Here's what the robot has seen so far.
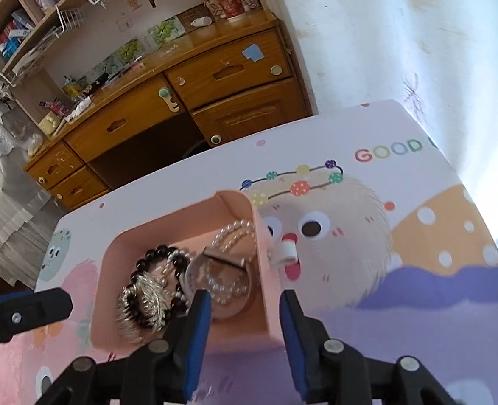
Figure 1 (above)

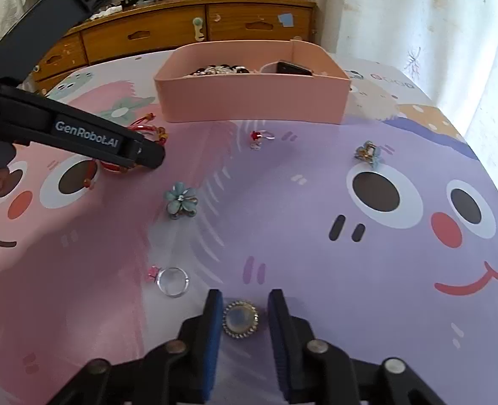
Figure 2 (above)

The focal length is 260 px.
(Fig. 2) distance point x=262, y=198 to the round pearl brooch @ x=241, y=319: 81 millimeters
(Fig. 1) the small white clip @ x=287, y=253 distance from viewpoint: 188 millimeters
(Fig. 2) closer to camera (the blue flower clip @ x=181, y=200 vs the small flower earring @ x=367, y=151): the blue flower clip
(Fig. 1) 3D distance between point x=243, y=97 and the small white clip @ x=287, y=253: 647 millimeters
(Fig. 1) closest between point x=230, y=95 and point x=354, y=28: point x=354, y=28
